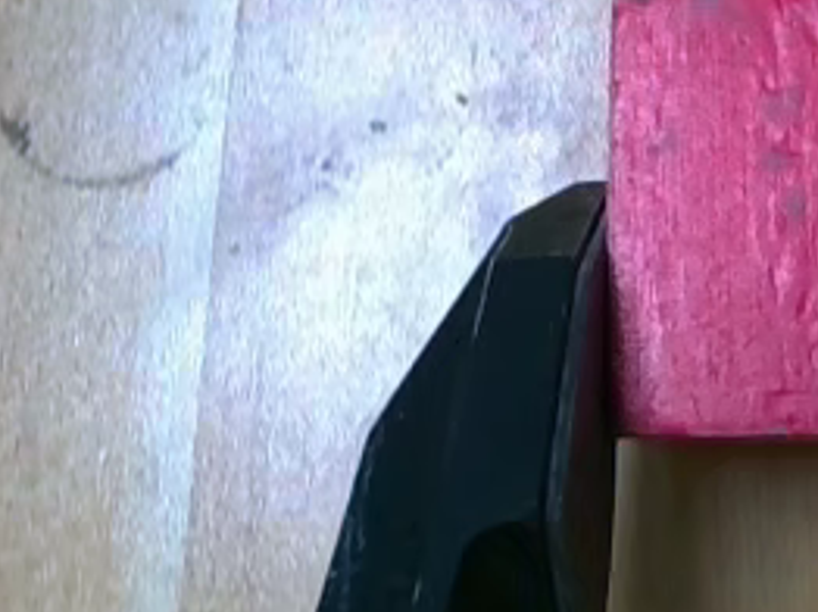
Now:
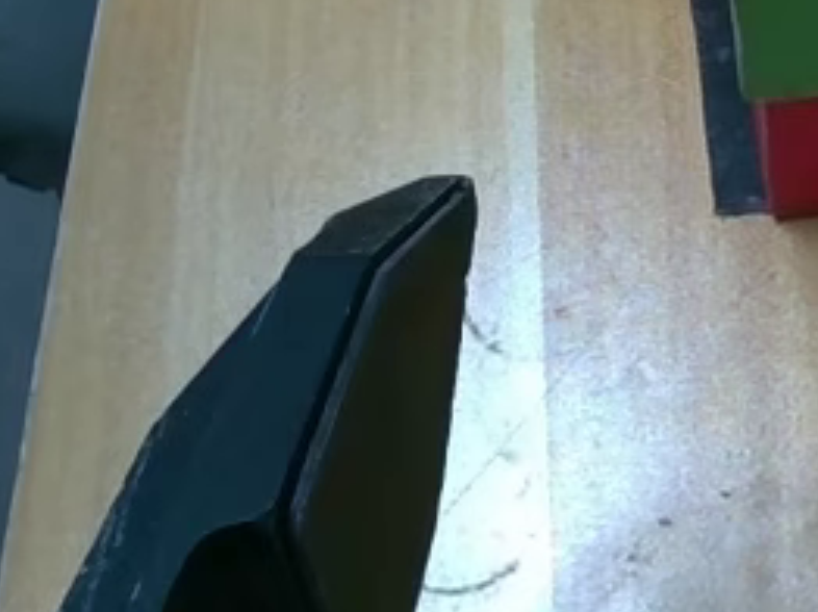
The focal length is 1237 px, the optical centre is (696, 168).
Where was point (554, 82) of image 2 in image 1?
out of view
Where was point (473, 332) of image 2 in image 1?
out of view
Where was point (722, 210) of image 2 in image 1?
out of view
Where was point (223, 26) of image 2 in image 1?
out of view
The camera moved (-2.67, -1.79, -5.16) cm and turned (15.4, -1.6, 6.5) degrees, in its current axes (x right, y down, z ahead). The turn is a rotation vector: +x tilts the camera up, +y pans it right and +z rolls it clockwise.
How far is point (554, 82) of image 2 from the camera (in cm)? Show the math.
Same point in image 1: out of view, so can't triangulate
Depth ≈ 23.5 cm
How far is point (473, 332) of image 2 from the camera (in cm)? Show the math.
Same point in image 1: out of view, so can't triangulate
Depth ≈ 21.1 cm
